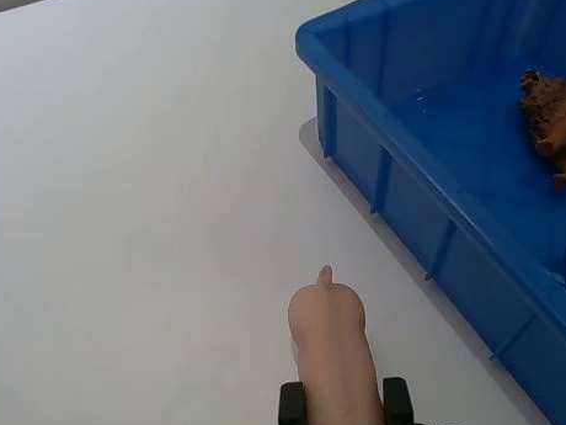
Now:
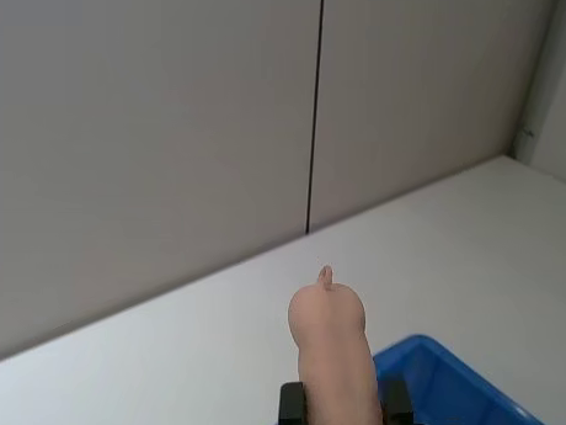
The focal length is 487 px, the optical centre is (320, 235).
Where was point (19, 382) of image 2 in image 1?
[82, 5]
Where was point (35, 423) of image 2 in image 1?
[99, 38]
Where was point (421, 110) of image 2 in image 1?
out of view
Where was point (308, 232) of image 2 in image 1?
out of view
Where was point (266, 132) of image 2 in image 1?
out of view
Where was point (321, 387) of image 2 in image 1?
moved
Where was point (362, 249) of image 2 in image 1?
out of view
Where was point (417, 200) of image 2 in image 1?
out of view
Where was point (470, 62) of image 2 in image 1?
out of view
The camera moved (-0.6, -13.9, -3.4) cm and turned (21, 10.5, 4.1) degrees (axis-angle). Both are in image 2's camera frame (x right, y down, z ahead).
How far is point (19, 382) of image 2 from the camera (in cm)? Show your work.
Same point in image 1: (82, 5)
Lens distortion: small
Corrected for the turn = (82, 5) rotated by (-21, -10.5, -4.1) degrees = (-21, 206)
Parallax in y = 206 − 382 = -176 px
Pixels from centre = 206 − 235 = -29 px
Depth = (focal length × move down − pixels from centre × move ahead) ÷ parallax = (487 × (-13.9) − (-29) × (-3.4)) ÷ (-176) = (-6769.3 − 98.6) ÷ (-176) = -6867.9 ÷ (-176) = 39.0 cm
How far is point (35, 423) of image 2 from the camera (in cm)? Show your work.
Same point in image 1: (99, 38)
Lens distortion: small
Corrected for the turn = (99, 38) rotated by (-21, -10.5, -4.1) degrees = (-7, 236)
Parallax in y = 236 − 423 = -187 px
Pixels from centre = 236 − 235 = 1 px
Depth = (focal length × move down − pixels from centre × move ahead) ÷ parallax = (487 × (-13.9) − 1 × (-3.4)) ÷ (-187) = (-6769.3 − (-3.4)) ÷ (-187) = -6765.9 ÷ (-187) = 36.2 cm
